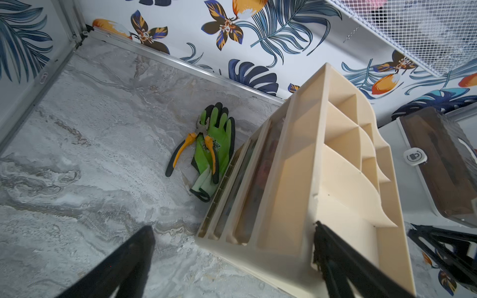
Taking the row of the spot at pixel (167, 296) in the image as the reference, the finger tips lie above it.
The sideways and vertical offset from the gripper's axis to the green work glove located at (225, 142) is 2.3 cm to the left and 10.3 cm down.
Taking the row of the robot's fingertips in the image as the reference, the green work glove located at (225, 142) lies above it.
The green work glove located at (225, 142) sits 32.5 cm from the gripper's fingertips.
